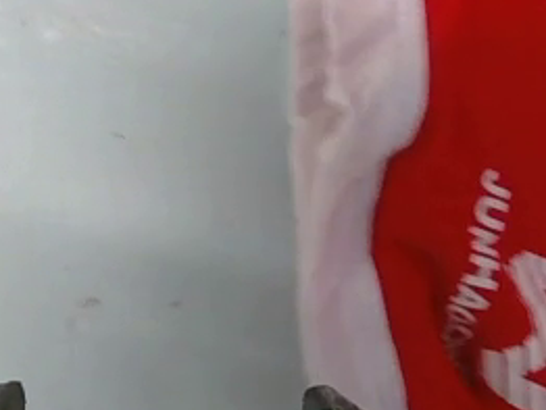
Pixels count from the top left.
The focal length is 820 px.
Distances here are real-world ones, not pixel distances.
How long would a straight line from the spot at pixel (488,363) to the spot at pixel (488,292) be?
Just about 16 millimeters.
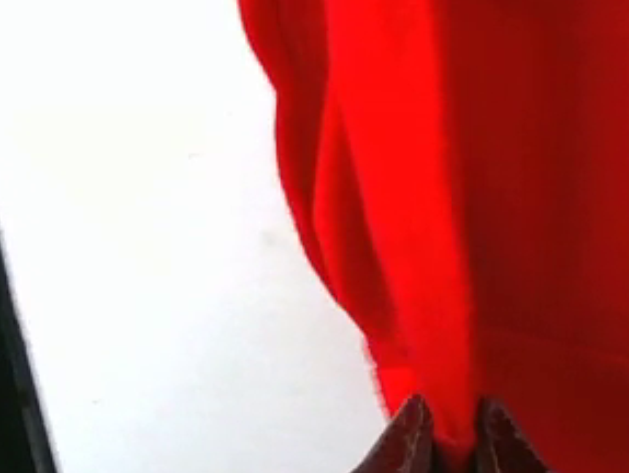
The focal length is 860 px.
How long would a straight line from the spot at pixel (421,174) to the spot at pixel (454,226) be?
Just about 10 millimeters.
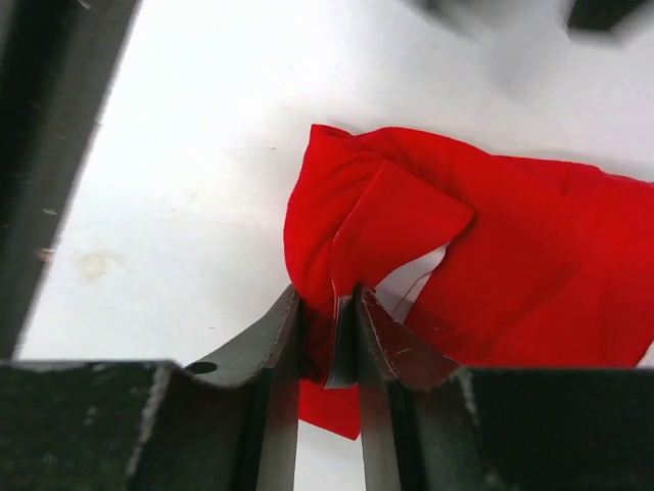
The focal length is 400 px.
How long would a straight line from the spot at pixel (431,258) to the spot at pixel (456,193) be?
Just about 25 millimeters.
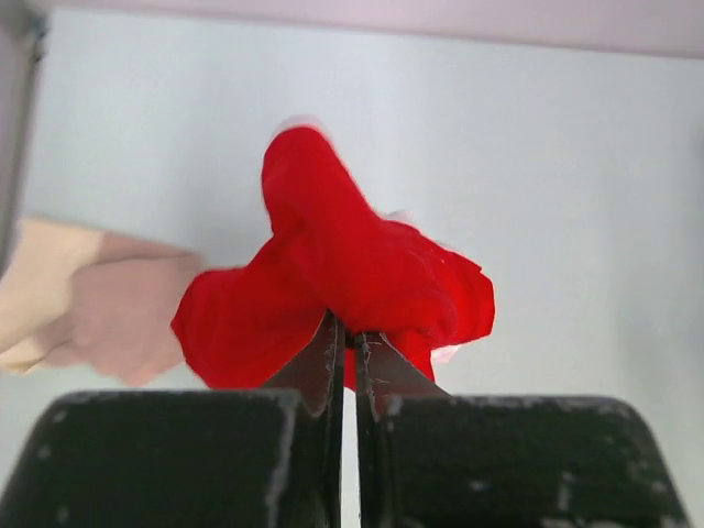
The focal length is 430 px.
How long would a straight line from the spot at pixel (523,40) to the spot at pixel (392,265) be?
Just about 527 millimeters.
